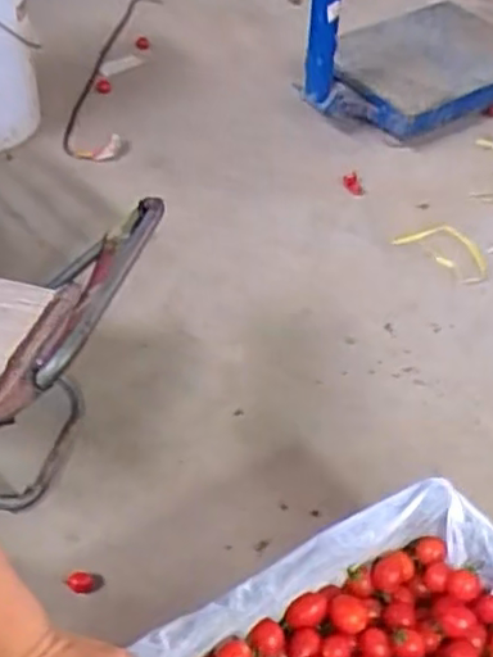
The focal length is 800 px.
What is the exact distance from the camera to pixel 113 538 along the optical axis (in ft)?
3.086

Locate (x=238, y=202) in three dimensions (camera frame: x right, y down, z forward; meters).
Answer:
(-0.014, -0.218, 1.436)

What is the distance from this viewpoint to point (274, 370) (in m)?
1.140

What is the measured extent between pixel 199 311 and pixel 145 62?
71.7cm

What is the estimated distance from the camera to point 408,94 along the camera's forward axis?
5.006 feet

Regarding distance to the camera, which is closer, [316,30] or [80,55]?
[316,30]

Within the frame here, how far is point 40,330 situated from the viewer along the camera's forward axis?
91.2cm

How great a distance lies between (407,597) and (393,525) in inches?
2.54

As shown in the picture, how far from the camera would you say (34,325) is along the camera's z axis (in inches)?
36.46

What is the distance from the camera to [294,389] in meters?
1.101

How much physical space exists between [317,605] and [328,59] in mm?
1077

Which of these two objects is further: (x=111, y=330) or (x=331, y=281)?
(x=331, y=281)

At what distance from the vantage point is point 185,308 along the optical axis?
1263mm

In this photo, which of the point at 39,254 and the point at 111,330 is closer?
the point at 111,330

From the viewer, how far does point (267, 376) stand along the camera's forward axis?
113.0 cm

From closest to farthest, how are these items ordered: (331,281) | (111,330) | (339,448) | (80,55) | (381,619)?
1. (381,619)
2. (339,448)
3. (111,330)
4. (331,281)
5. (80,55)

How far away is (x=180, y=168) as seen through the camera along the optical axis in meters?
1.475

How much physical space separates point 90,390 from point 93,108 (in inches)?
29.58

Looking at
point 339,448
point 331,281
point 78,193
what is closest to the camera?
point 339,448

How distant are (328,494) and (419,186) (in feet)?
2.226

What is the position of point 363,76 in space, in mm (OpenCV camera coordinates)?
(222, -470, 1568)

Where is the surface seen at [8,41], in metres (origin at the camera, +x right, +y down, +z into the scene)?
(-0.391, -0.466, 1.380)

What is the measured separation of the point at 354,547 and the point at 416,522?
0.066m
